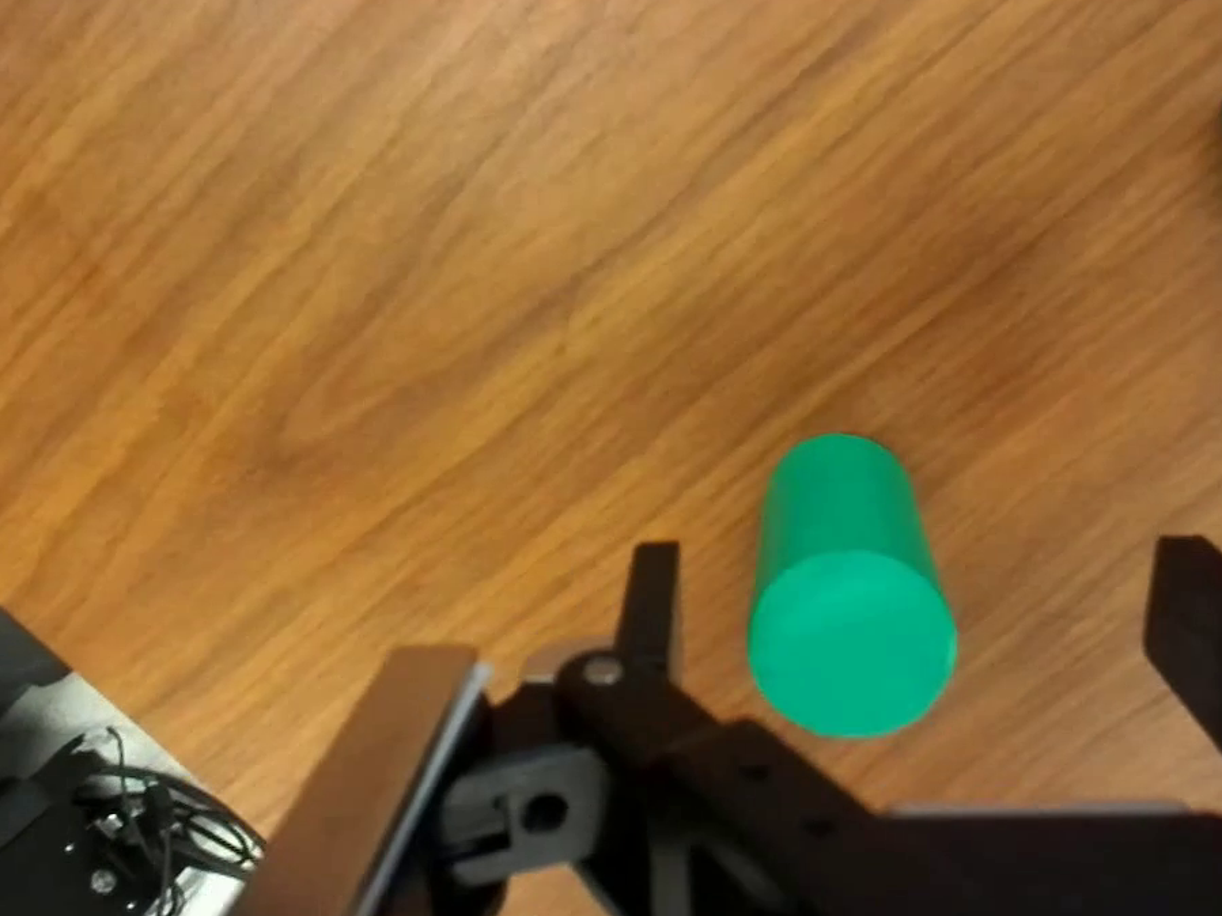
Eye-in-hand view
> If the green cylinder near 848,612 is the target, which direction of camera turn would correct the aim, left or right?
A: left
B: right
B
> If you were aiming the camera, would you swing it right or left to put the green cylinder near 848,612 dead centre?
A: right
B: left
A
